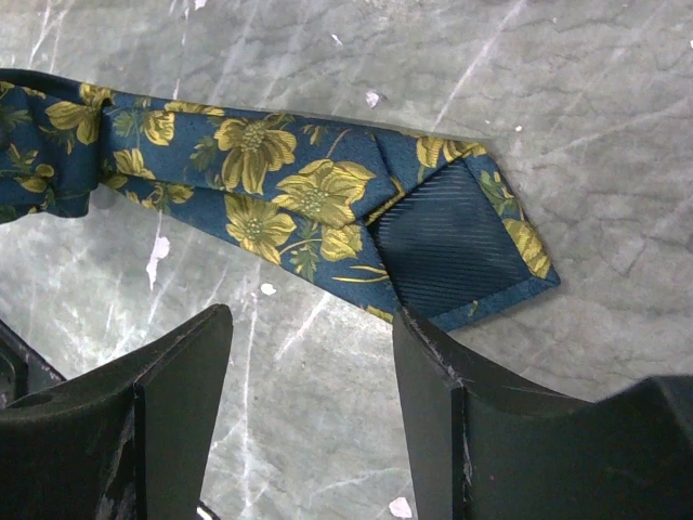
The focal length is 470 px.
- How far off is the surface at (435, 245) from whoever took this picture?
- Roughly 162 mm.
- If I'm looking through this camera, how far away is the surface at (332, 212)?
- Roughly 175 mm.
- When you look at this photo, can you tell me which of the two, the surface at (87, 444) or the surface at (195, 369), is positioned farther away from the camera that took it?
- The surface at (195, 369).
